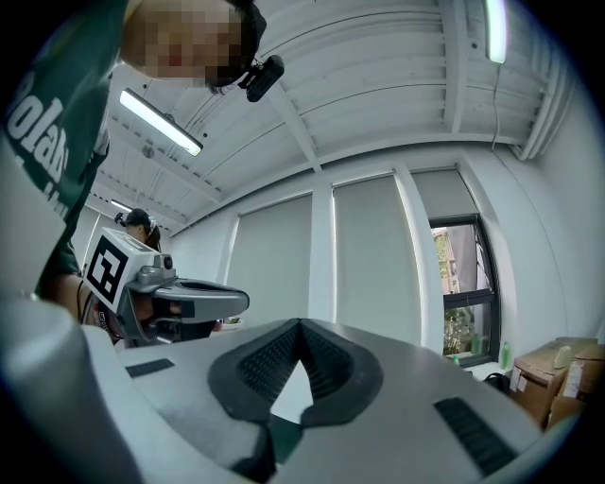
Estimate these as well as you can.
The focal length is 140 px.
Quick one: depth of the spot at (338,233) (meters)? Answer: 1.51 meters.
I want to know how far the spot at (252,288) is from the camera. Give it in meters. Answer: 1.75 meters.
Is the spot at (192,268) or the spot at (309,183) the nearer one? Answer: The spot at (309,183).
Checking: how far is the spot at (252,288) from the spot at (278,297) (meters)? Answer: 0.42 meters.
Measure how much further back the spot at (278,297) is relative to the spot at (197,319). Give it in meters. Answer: 1.43 meters.
